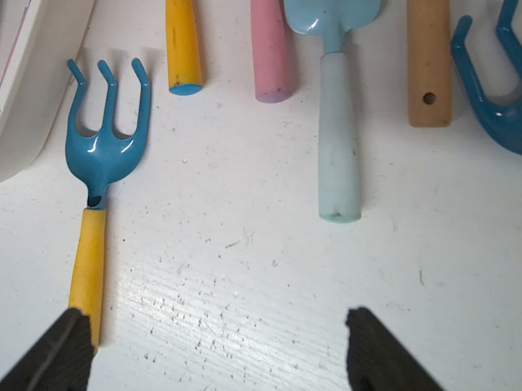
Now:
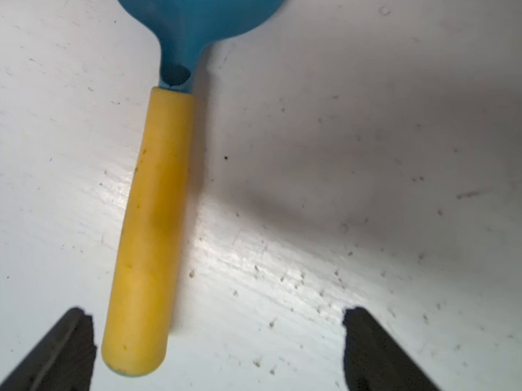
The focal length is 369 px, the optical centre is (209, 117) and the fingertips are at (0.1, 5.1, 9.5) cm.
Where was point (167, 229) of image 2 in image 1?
[94, 278]
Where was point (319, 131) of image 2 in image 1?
[163, 221]
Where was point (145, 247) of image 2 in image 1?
[81, 289]
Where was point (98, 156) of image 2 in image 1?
[65, 247]
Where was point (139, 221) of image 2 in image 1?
[78, 275]
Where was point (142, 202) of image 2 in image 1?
[79, 265]
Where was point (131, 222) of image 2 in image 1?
[74, 276]
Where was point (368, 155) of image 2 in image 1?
[185, 231]
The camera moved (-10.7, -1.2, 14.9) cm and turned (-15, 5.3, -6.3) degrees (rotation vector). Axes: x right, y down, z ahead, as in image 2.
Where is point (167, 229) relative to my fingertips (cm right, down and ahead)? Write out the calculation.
In image 1: (94, 278)
Lens distortion: small
Without the rotation = (94, 278) rotated by (15, -5.3, 6.3) degrees = (54, 162)
Shift in x = 54 - 167 = -113 px
Pixels from centre = 54 - 209 = -155 px
Depth = (focal length × move right - pixels from centre × move ahead) / shift = (369 × (-10.7) - (-155) × 14.9) / (-113) = (-3948.3 - (-2309.5)) / (-113) = -1638.8 / (-113) = 14.5 cm
Right of the camera ≈ -1.6 cm
Down from the camera ≈ 4.1 cm
From the fingertips = (right, down, depth) - fingertips = (-1.6, 4.1, 14.5) - (0.1, 5.1, 9.5) = (-1.7, -1.0, 5.0) cm
If I closed now, would that point be between the fingertips? no
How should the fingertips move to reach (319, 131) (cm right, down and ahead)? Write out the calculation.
In image 1: (163, 221)
Lens distortion: small
Without the rotation = (163, 221) rotated by (15, -5.3, 6.3) degrees = (124, 115)
Shift in x = 124 - 319 = -195 px
Pixels from centre = 124 - 209 = -85 px
Depth = (focal length × move right - pixels from centre × move ahead) / shift = (369 × (-10.7) - (-85) × 14.9) / (-195) = (-3948.3 - (-1266.5)) / (-195) = -2681.8 / (-195) = 13.8 cm
Right of the camera = (x - centre x) × depth / focal length = (319 - 209) × 13.8 / 369 = 4.1 cm
Down from the camera = (y - centre y) × depth / focal length = (131 - 117) × 13.8 / 369 = 0.5 cm
From the fingertips = (right, down, depth) - fingertips = (4.1, 0.5, 13.8) - (0.1, 5.1, 9.5) = (4.0, -4.6, 4.3) cm
If I closed now, would that point be between the fingertips? no
